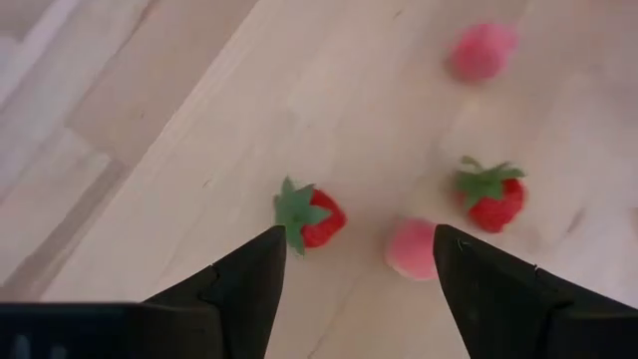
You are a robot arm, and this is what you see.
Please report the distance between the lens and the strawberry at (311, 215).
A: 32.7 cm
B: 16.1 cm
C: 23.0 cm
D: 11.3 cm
B
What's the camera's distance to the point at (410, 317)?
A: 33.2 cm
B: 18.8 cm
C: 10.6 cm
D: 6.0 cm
B
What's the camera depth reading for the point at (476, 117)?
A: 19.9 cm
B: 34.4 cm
A
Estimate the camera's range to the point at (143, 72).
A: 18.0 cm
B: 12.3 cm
A
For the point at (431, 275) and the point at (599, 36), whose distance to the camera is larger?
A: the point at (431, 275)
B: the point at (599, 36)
B
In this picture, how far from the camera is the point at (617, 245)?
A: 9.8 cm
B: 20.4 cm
B
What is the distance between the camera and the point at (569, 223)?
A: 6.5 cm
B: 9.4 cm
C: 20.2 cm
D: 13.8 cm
C
